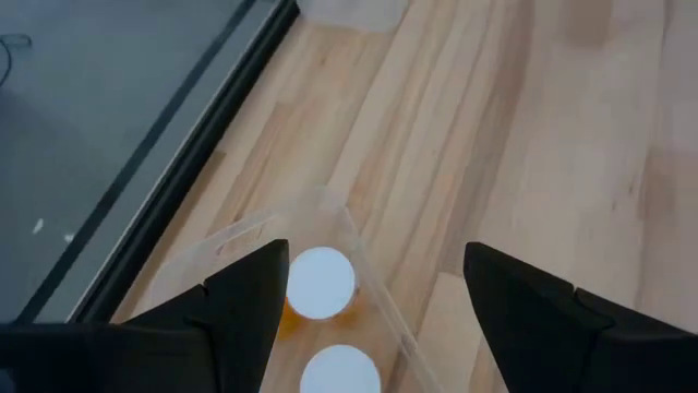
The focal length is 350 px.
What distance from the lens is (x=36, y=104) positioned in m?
1.042

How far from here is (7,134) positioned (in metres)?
1.011

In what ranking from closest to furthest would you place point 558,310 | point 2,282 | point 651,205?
point 558,310, point 651,205, point 2,282

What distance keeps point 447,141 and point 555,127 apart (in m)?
0.098

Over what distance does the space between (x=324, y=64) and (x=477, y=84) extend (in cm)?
16.6

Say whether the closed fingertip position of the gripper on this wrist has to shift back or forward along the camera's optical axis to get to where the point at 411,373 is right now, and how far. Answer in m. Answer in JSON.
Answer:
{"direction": "forward", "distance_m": 0.142}

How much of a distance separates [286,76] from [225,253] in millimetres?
206

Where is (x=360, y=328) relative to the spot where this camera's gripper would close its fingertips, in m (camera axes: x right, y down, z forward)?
(-0.004, 0.078, 0.160)

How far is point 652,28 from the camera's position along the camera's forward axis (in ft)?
1.157

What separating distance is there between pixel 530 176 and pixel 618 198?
68 mm

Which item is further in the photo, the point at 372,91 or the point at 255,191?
the point at 372,91

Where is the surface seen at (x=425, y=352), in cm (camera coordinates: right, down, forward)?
(5.4, 11.0, 25.6)

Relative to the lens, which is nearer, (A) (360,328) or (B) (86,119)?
(A) (360,328)

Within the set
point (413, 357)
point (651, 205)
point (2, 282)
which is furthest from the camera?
point (2, 282)

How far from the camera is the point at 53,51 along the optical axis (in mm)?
1134

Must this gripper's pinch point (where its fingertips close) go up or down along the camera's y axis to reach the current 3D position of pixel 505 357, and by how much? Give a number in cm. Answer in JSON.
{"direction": "down", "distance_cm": 1.9}

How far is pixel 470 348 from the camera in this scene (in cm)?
25.3

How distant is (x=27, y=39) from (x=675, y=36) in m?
1.666

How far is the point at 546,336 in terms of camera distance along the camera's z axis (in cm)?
7.0

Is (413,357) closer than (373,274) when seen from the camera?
Yes

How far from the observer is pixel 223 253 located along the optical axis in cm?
31.1

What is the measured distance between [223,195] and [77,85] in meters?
1.060

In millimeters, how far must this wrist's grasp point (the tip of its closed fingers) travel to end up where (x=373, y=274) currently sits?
180

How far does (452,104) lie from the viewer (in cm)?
34.6

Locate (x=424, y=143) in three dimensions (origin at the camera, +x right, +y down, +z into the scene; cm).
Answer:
(6.8, -5.3, 33.0)

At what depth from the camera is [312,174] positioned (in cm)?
33.3

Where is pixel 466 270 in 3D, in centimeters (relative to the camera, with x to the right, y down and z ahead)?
(3.5, 2.1, 10.8)
